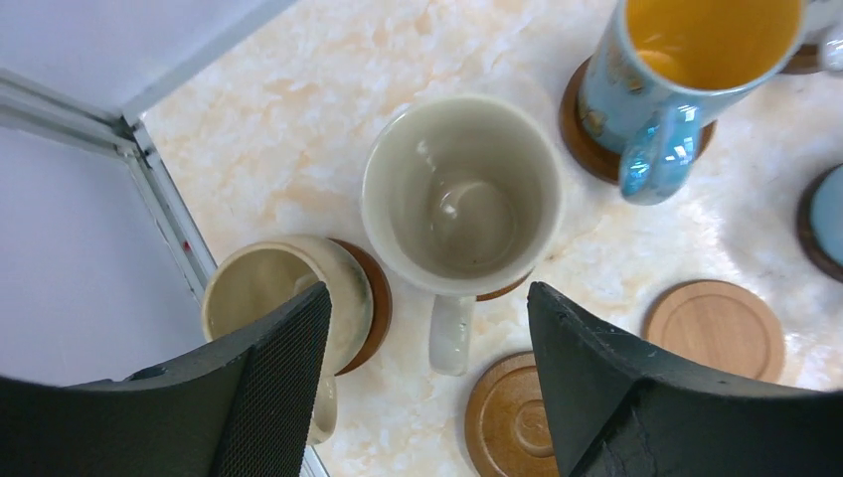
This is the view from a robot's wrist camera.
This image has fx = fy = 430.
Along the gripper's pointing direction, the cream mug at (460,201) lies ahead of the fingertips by 153 mm.
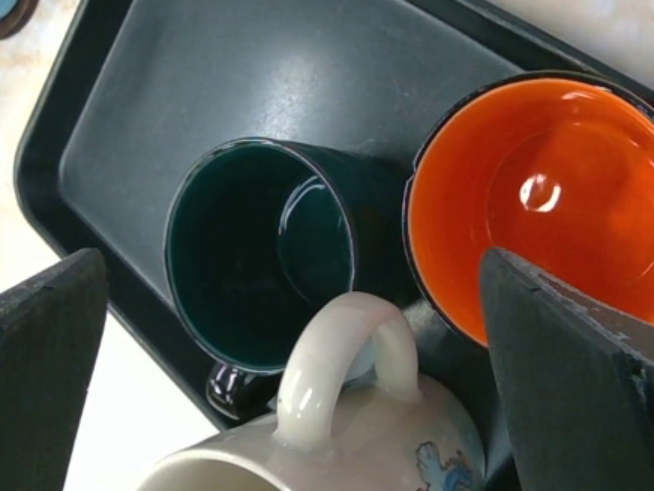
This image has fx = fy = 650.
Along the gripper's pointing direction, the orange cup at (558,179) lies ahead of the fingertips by 88 mm.
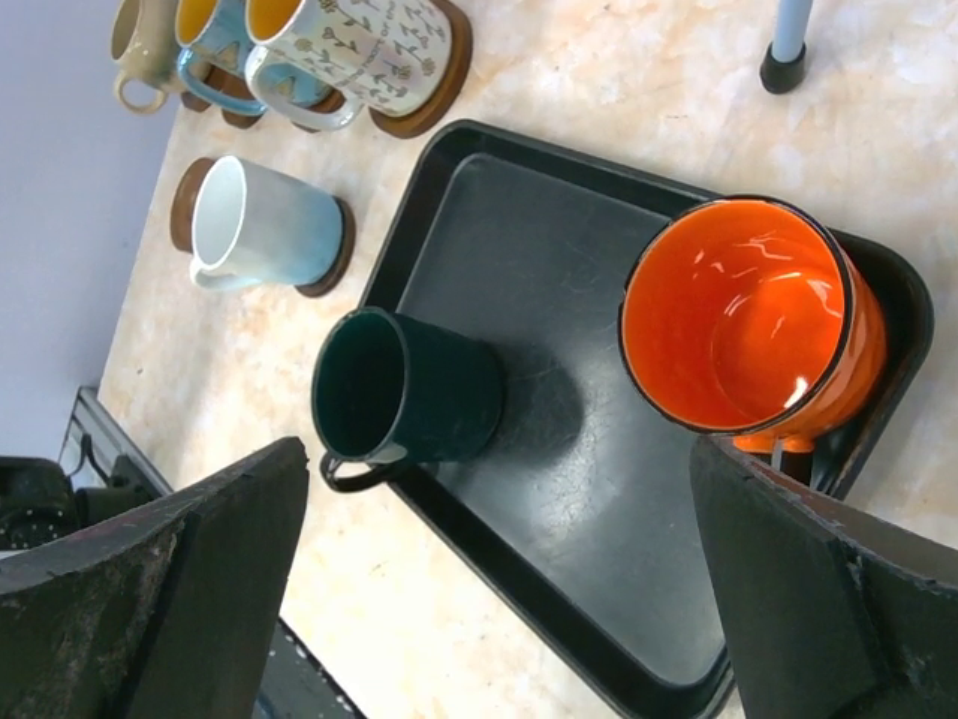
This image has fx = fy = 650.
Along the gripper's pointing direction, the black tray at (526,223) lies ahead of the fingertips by 258 mm.
